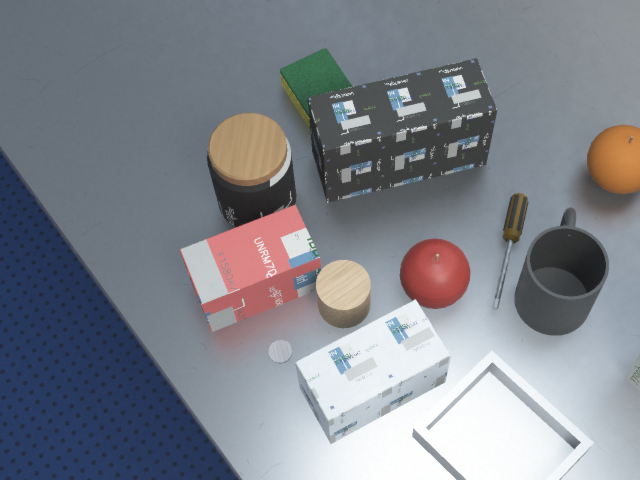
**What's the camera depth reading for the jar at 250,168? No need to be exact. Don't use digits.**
nine hundred eighty-five millimetres

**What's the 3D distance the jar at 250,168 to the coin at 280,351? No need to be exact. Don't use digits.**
one hundred eighty millimetres

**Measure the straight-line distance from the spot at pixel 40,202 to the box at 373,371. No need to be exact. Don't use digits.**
four hundred fourteen millimetres

